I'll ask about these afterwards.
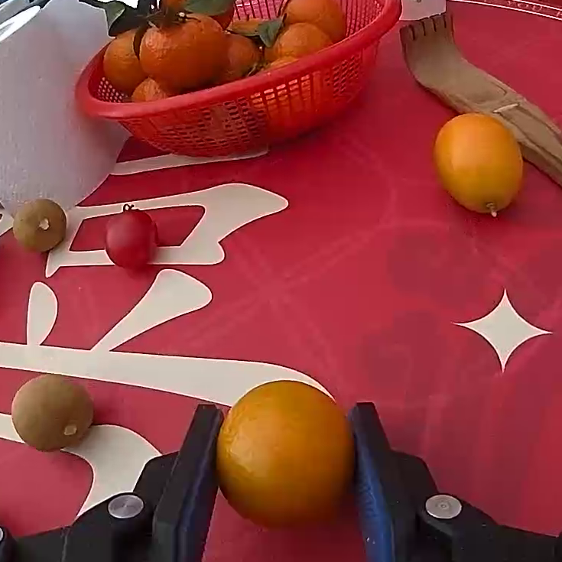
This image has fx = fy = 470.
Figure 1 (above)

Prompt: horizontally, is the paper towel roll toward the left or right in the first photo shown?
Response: left

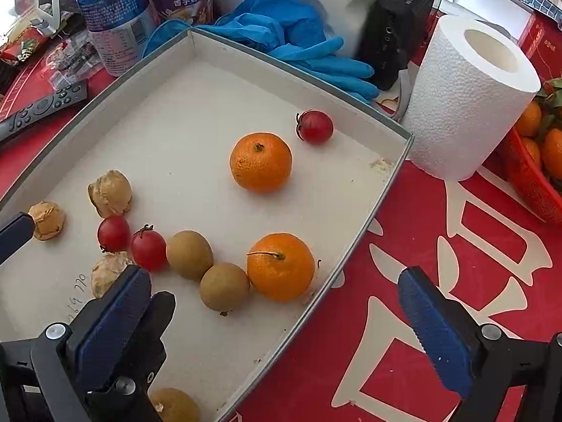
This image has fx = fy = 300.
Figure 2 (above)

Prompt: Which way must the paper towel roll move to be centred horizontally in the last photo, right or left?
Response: left

